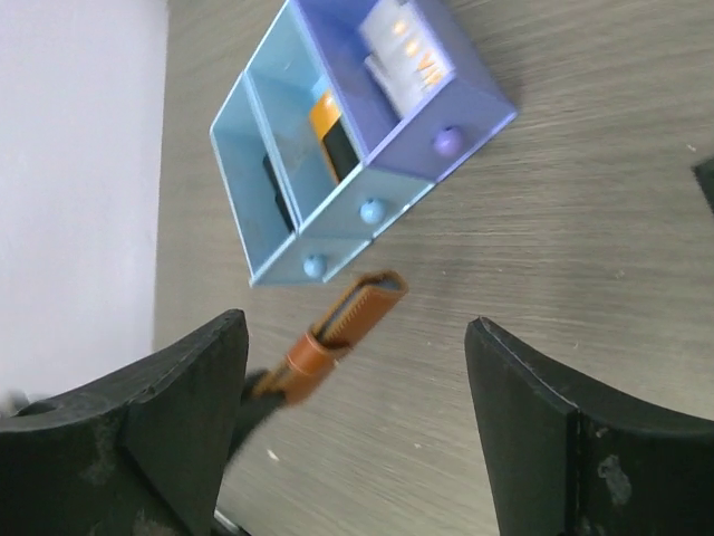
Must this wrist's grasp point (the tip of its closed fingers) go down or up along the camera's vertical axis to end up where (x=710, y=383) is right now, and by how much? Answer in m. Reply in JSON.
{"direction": "down", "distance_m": 0.039}

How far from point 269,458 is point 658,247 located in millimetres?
408

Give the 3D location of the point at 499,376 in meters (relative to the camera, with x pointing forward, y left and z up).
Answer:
(0.111, -0.033, -0.025)

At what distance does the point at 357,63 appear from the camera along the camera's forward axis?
1.196 ft

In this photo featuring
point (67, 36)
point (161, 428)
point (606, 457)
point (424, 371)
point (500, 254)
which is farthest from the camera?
point (67, 36)

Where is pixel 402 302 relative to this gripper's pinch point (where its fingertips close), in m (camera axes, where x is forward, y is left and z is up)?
(0.224, -0.036, -0.009)

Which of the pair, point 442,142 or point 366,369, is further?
point 366,369

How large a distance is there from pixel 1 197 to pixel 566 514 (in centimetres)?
77.3

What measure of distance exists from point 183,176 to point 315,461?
0.416 metres

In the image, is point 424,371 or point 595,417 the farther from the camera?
point 424,371

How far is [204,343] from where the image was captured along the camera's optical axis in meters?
0.113

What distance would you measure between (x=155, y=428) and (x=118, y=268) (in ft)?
2.448

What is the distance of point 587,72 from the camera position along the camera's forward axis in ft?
0.907

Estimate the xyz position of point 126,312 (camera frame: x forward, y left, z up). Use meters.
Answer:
(0.761, 0.362, -0.069)

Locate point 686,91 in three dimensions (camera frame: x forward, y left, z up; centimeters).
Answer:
(24.0, -16.8, 9.0)

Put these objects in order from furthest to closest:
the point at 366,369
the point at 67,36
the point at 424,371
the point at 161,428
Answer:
the point at 67,36 > the point at 366,369 > the point at 424,371 > the point at 161,428

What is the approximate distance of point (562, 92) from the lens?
286 mm

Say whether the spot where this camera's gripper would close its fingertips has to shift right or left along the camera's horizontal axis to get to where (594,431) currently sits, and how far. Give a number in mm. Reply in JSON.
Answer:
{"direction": "right", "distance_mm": 34}

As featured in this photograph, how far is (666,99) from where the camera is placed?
0.247 metres

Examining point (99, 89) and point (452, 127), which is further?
point (99, 89)

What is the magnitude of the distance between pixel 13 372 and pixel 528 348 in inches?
30.15

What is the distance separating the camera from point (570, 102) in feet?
0.928

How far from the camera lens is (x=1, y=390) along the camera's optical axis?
2.160 ft

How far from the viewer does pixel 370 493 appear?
0.392 m

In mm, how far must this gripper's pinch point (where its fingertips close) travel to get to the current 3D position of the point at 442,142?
182

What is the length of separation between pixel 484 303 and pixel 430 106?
0.437 ft

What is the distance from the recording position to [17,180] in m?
0.654
